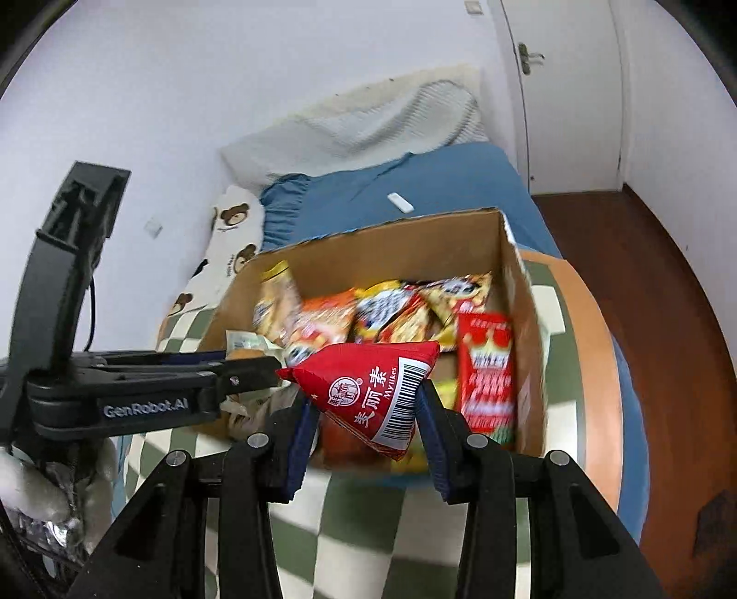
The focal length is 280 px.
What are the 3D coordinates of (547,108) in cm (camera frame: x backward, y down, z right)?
(-101.9, -111.9, 100.2)

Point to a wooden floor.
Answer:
[645, 286]

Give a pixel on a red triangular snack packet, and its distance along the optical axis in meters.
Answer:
(368,387), 0.102 meters

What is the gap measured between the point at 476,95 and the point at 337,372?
4.920 feet

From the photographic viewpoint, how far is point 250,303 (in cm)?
36.9

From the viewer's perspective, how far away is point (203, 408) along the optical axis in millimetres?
96

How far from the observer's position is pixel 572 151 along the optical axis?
119.1cm

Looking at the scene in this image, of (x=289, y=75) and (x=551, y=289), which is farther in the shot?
(x=289, y=75)

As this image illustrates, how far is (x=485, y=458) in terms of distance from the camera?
0.067 metres

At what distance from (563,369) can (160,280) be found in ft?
4.488

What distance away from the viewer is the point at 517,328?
0.223 metres

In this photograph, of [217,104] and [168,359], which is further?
[217,104]

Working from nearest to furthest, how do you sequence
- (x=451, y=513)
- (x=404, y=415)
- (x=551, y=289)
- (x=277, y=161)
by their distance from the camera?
(x=404, y=415), (x=451, y=513), (x=551, y=289), (x=277, y=161)

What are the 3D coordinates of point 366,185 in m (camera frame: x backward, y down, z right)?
(-1.254, -0.596, 0.005)

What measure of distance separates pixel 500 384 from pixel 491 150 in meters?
1.326

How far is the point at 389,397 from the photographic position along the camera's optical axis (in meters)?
0.103

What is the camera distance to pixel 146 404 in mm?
70

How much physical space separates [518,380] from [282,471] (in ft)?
0.688

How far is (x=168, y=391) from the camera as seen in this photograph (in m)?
0.081
